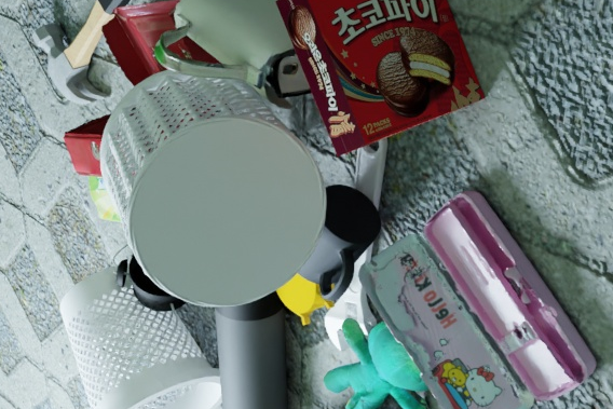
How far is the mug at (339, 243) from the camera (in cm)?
98.3
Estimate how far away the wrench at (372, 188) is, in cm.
103.3
